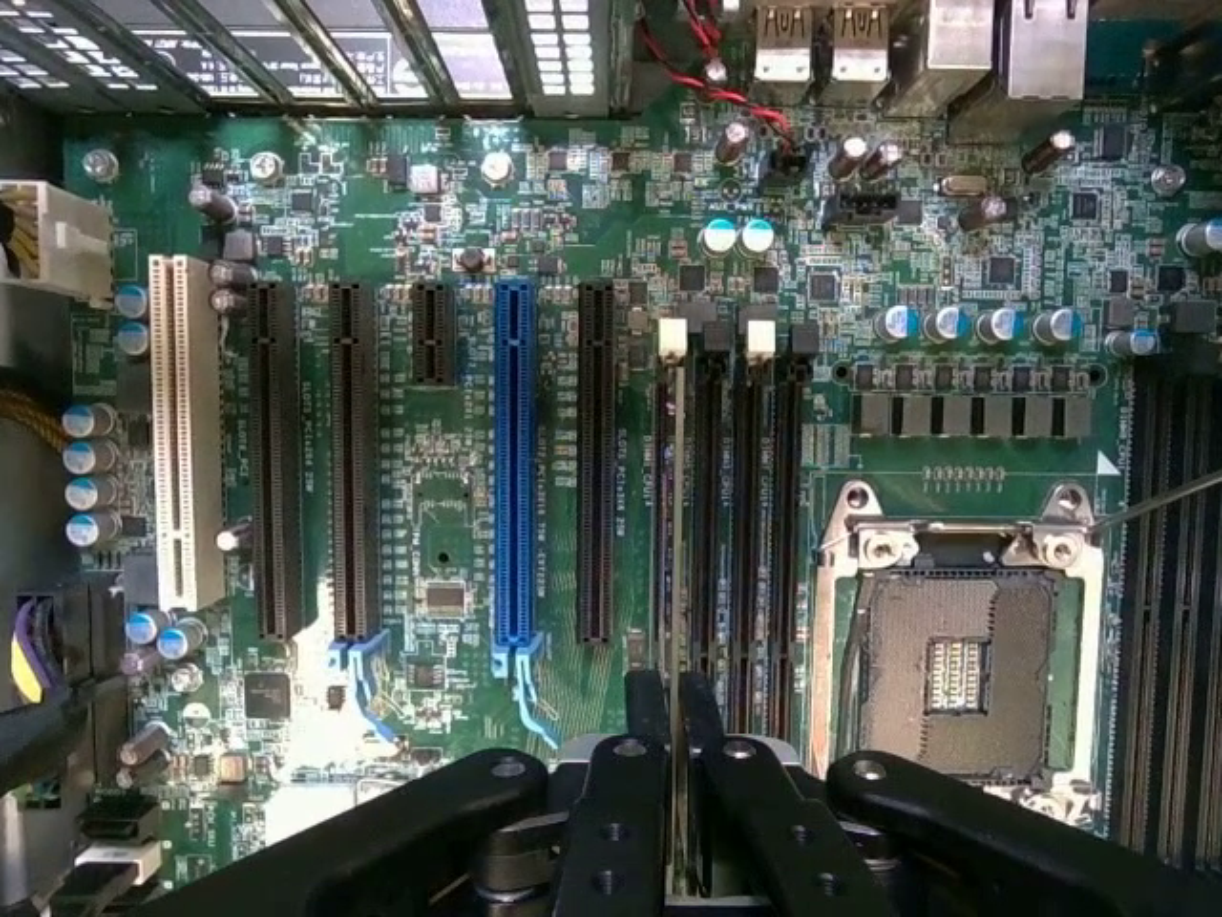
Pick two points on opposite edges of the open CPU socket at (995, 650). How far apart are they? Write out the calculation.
Real size ≈ 7.6 cm
Endpoints: (811, 645), (1098, 654)
Apparent size = √((1098 - 811)² + (654 - 645)²) = 287 px
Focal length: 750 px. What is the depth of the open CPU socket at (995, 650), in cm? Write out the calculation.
Depth = focal length · real size / apparent size = 750 · 7.6 / 287 = 19.9 cm
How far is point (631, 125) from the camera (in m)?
0.189
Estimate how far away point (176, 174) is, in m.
0.188
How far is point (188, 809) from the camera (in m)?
0.200
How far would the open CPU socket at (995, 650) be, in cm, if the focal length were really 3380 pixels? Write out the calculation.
Depth = focal length · real size / apparent size = 3380 · 7.6 / 287 = 89.5 cm
